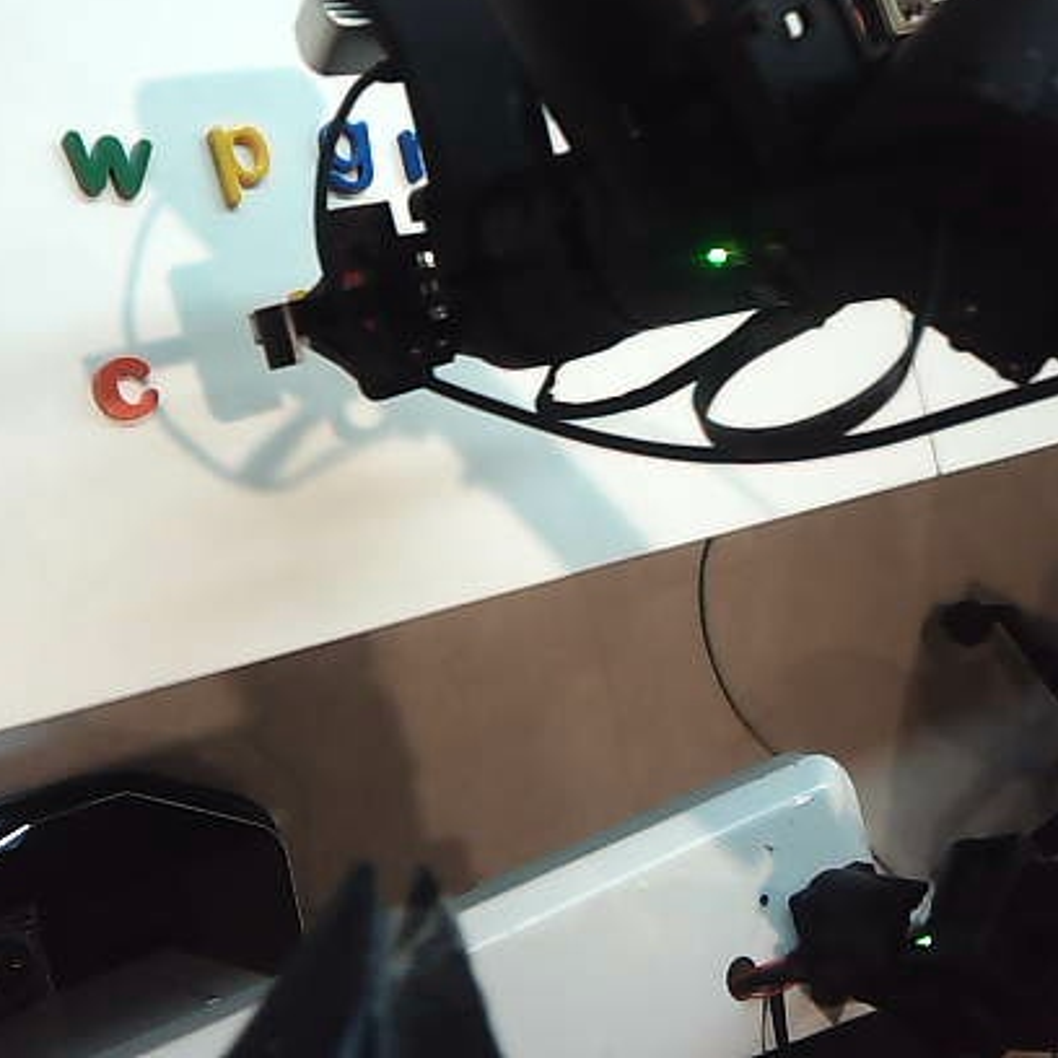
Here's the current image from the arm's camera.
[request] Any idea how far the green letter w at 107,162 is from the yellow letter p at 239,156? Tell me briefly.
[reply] 5.6 cm or so.
